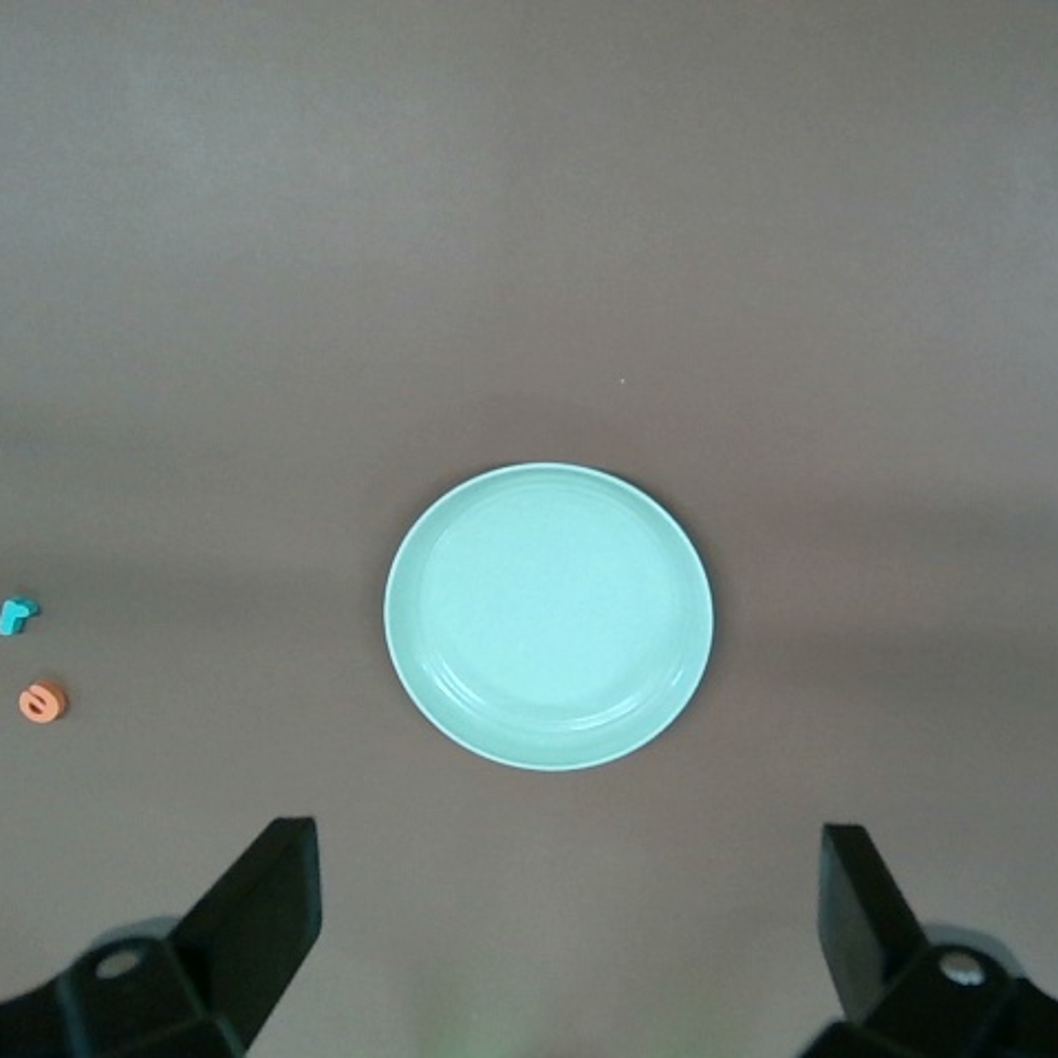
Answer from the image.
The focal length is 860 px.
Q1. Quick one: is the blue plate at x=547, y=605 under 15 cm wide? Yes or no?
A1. No

